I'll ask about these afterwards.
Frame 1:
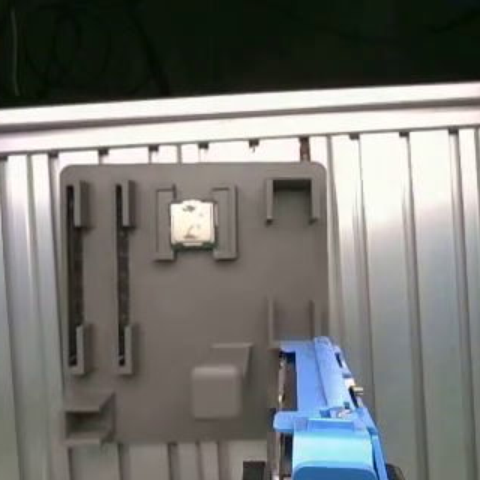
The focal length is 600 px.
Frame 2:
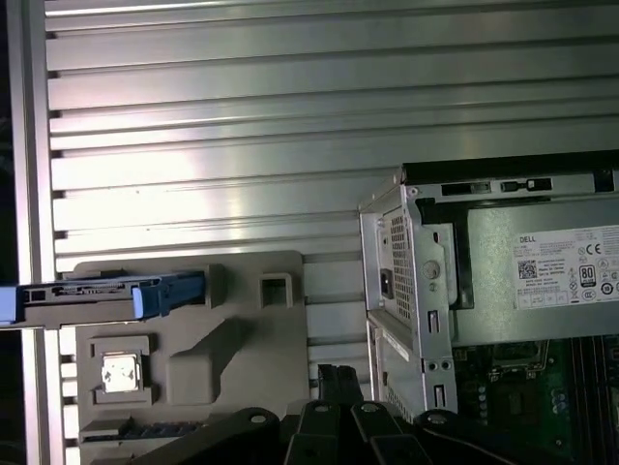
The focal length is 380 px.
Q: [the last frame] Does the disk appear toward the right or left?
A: left
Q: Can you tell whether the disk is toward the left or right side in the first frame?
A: right
